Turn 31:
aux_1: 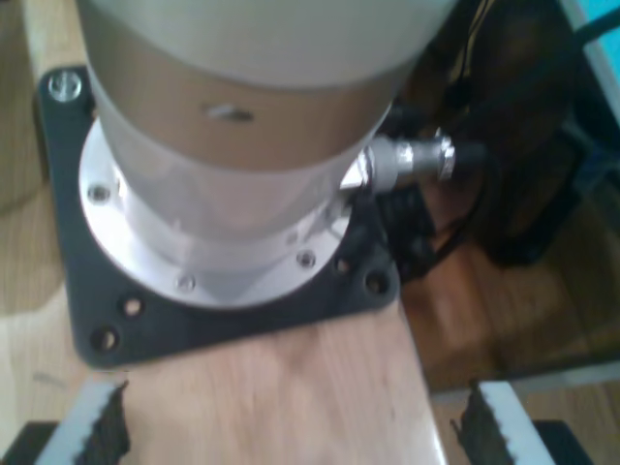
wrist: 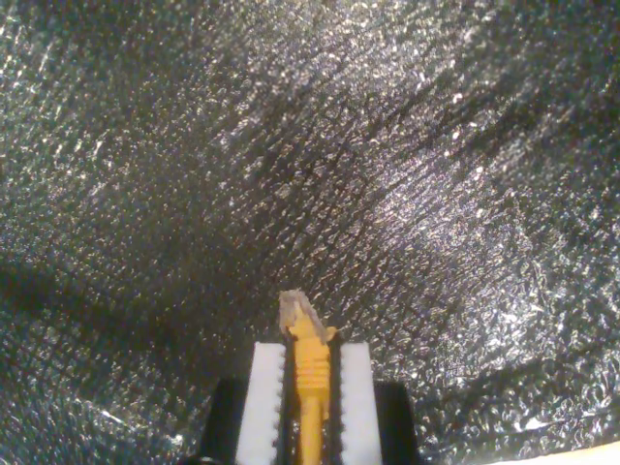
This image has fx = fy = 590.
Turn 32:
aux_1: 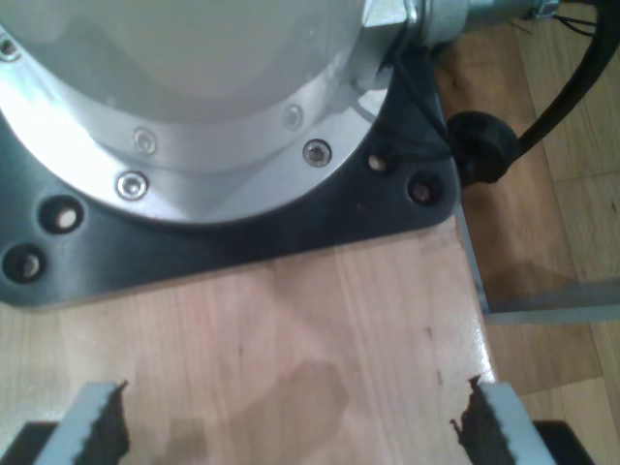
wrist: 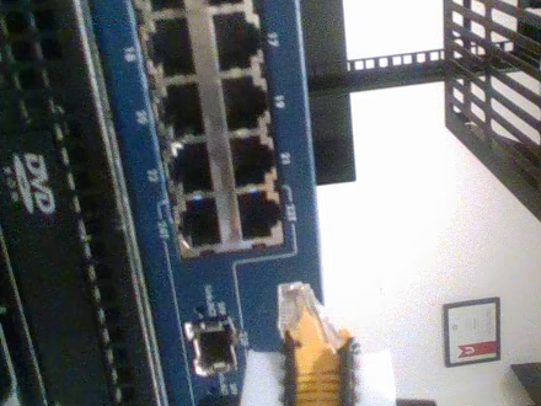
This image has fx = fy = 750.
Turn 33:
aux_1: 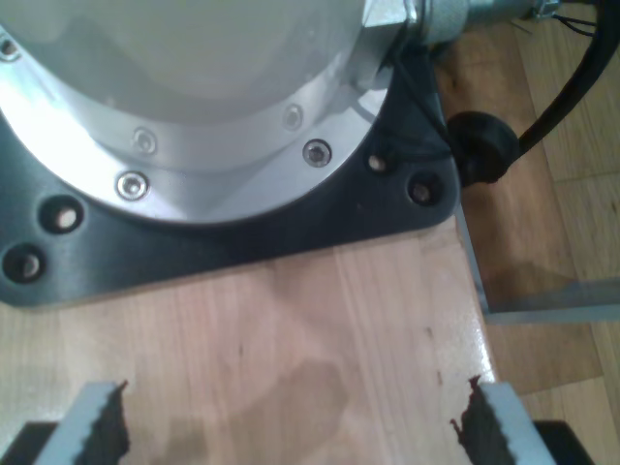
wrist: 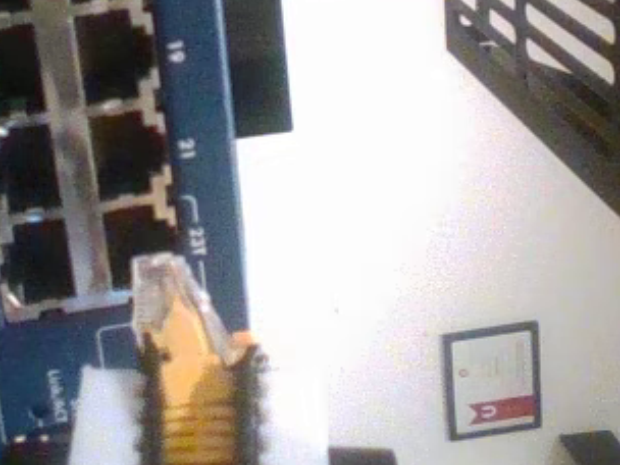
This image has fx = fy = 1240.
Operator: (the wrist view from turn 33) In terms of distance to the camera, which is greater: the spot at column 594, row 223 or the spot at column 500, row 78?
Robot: The spot at column 594, row 223.
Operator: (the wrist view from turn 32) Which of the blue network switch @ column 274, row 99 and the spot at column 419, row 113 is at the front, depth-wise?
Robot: The blue network switch @ column 274, row 99.
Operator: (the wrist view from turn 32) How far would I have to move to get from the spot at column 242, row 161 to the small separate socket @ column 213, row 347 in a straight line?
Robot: Approximately 5.2 centimetres.
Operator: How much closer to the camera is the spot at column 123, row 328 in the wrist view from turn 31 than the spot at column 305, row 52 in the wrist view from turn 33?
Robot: 325.5 centimetres.
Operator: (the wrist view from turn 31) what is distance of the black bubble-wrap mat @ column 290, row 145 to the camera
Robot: Approximately 28.2 centimetres.
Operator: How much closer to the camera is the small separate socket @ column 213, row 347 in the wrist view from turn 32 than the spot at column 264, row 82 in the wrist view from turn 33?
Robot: 310.7 centimetres.
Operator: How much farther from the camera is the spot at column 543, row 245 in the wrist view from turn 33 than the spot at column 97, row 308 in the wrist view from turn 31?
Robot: 365.6 centimetres.
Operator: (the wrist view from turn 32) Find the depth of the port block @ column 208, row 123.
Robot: Approximately 17.4 centimetres.
